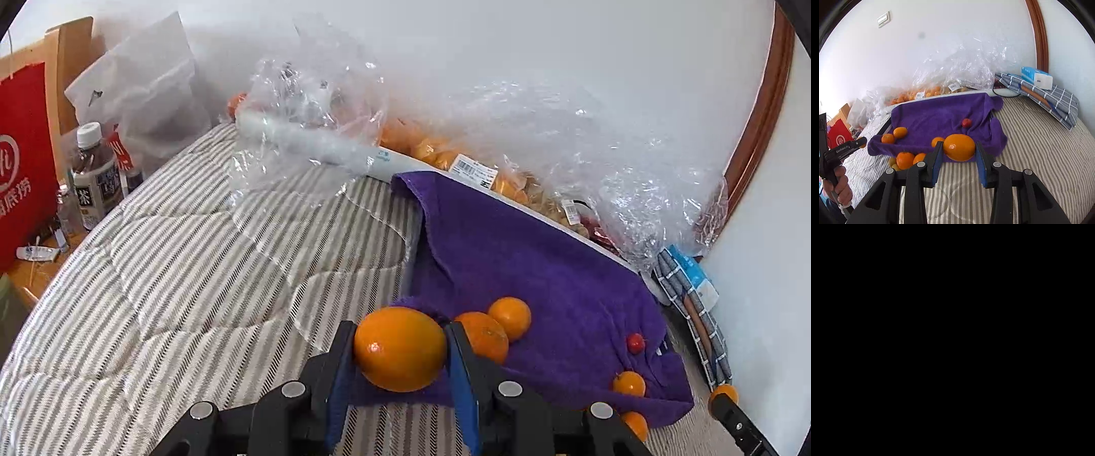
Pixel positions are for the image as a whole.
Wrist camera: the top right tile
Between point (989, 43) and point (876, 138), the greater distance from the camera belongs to point (989, 43).
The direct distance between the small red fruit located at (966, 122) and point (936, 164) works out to seventeen centimetres.
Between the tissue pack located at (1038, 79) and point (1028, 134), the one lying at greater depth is the tissue pack located at (1038, 79).
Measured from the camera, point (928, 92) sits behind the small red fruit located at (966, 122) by eighteen centimetres.
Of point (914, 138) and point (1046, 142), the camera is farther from point (914, 138).
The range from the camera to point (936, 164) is eight centimetres.
